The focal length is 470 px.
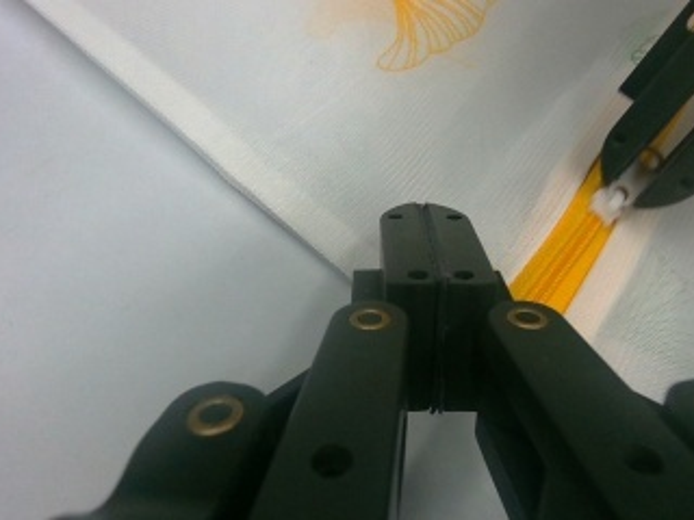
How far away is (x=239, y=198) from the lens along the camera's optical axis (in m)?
0.123

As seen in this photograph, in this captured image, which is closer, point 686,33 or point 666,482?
point 666,482

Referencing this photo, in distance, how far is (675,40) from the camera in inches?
3.85

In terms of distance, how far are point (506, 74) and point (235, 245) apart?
0.315ft

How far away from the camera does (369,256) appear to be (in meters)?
0.113

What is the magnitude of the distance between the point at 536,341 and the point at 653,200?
0.067 m

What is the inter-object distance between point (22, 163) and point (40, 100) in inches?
0.85

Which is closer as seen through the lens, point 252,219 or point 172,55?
point 252,219

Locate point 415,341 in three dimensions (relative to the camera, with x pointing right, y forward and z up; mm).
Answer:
(12, 78, -14)

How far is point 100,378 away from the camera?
4.00 inches

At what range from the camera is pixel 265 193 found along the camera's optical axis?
121mm

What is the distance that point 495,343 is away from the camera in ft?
0.220

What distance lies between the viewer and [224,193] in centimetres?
12.4

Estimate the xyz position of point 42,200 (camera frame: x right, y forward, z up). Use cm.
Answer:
(-7.4, 12.2, 1.5)

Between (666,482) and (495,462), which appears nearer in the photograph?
(666,482)

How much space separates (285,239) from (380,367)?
6.2 cm

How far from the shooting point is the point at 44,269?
113 millimetres

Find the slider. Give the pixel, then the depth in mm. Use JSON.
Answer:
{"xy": [612, 202], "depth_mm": 113}
